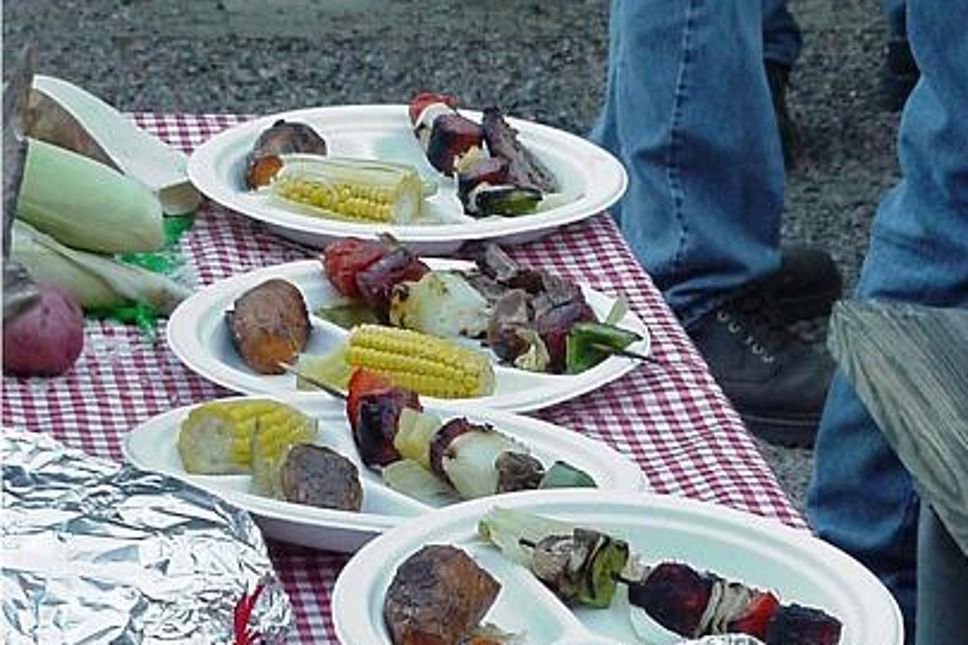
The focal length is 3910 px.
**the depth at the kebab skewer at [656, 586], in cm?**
177.2cm

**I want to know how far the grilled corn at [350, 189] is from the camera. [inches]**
93.5in

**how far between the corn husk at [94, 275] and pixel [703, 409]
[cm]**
36.0cm

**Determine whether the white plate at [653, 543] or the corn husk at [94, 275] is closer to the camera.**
The white plate

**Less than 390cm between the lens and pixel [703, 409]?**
Yes

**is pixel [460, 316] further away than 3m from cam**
No

